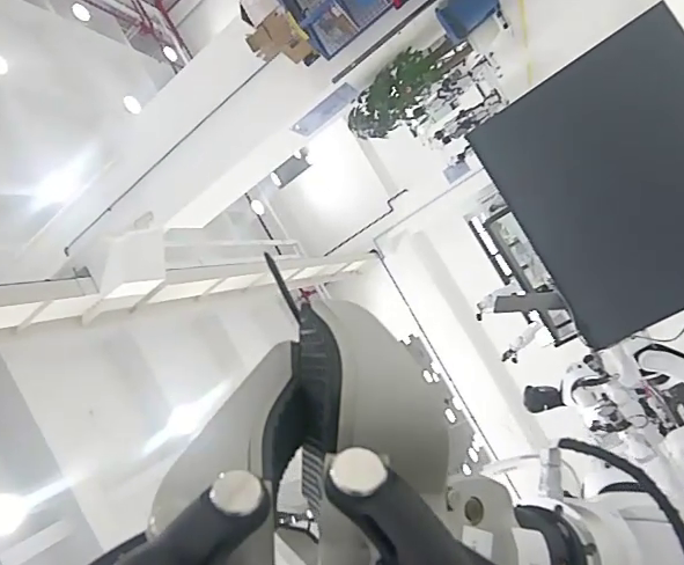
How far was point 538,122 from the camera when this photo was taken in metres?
1.601

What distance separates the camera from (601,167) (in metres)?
1.558

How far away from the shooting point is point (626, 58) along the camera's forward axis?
1.509 metres

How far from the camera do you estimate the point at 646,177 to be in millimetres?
1521
